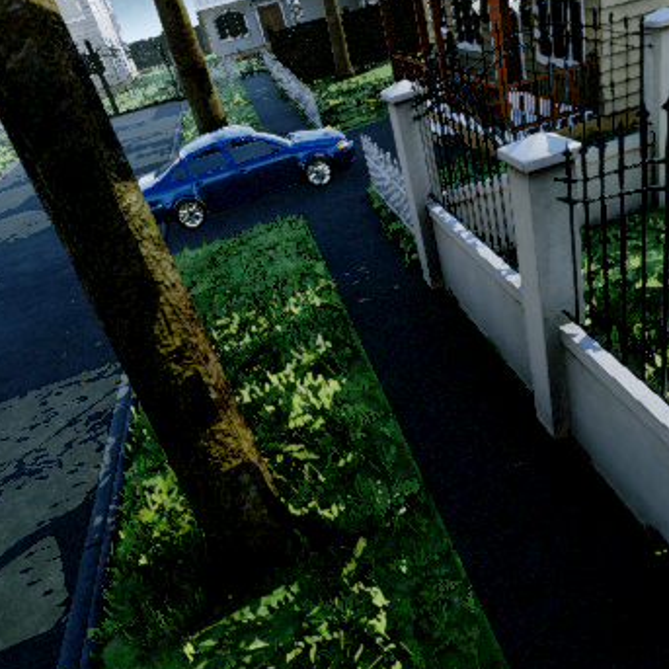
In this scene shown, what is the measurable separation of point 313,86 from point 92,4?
22817 mm

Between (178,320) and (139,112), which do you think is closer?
(178,320)

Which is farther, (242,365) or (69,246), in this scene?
(242,365)

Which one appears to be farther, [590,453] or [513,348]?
[513,348]

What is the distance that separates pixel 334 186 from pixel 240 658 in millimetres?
10233

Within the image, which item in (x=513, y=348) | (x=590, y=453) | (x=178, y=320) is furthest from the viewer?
(x=513, y=348)

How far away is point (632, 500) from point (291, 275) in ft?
20.7

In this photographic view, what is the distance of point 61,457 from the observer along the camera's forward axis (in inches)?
287

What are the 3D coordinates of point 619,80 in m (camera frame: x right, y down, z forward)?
(5.12, -4.53, 10.82)

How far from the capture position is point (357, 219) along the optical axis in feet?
36.2

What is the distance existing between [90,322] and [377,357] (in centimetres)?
554

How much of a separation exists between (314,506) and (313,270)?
5002mm

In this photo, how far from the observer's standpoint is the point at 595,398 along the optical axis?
172 inches

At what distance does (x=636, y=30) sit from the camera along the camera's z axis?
1047 centimetres

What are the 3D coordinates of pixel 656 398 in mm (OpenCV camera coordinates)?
(1992, 398, 3664)

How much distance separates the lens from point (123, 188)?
3.74 metres

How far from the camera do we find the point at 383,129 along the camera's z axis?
15.9 meters

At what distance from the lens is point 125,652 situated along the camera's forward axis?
477cm

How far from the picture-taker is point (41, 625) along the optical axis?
525cm

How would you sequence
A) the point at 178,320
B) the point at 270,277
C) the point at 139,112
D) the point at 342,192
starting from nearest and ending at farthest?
the point at 178,320 → the point at 270,277 → the point at 342,192 → the point at 139,112

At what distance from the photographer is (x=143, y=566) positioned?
210 inches

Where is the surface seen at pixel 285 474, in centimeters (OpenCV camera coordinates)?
(-43, 131, 584)

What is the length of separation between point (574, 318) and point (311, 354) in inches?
148
